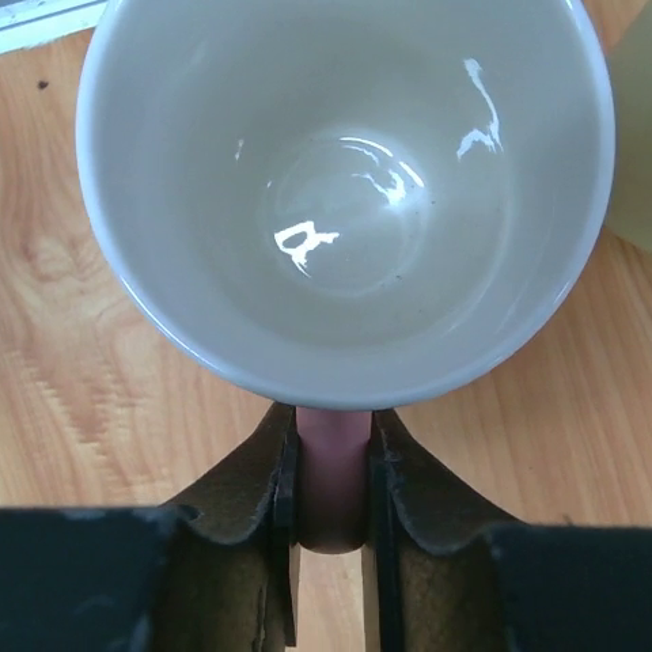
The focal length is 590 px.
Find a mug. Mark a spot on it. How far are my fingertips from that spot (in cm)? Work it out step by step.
Where the fingertips would meet: pixel (333, 401), depth ≈ 14.9 cm
Mug: pixel (347, 150), depth ≈ 13.4 cm
Ahead = object depth - fingertip depth = 13.4 - 14.9 = -1.5 cm
Right of the fingertips ≈ 0.3 cm
Down from the fingertips ≈ -5.9 cm
Total distance = sqrt(ahead^2 + right^2 + down^2) = sqrt((-1.5)^2 + 0.3^2 + (-5.9)^2) = 6.1 cm
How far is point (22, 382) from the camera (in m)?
0.196
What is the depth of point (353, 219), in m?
0.135
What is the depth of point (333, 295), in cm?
13.2
